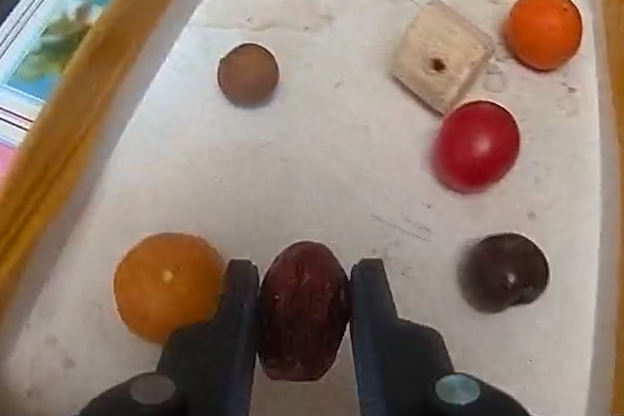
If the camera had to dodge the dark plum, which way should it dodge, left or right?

left

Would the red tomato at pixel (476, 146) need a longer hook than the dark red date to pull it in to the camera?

yes

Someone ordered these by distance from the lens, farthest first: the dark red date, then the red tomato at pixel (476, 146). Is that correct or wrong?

wrong

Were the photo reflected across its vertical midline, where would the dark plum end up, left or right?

left

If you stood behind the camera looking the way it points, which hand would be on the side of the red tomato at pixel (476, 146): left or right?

right

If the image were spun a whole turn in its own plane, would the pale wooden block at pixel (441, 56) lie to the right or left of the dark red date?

right

